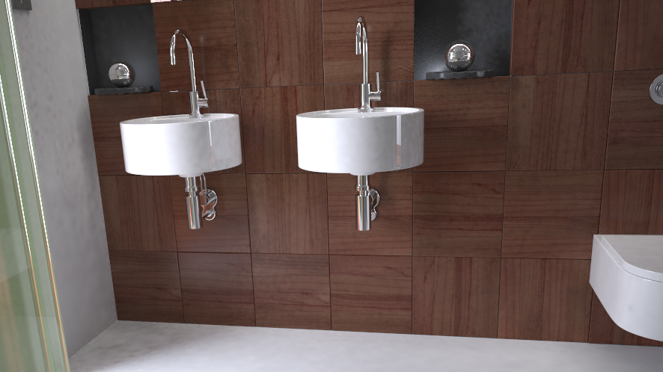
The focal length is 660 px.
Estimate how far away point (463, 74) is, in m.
2.248
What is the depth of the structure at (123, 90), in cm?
257.1
